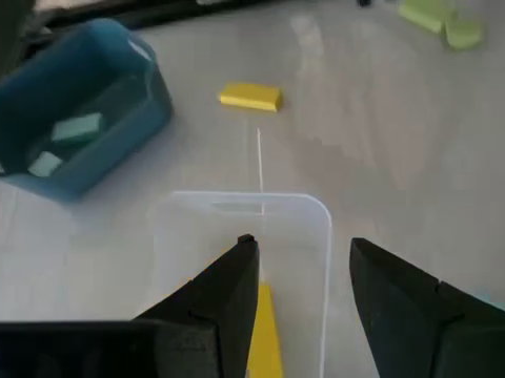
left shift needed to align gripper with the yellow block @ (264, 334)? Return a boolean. True
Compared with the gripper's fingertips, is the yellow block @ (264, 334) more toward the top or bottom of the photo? Bottom
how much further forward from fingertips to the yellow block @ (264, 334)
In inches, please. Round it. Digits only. 4
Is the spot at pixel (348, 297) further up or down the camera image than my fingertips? Down
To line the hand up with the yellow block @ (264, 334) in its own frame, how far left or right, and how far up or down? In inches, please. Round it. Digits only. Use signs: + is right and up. (-1, -5)
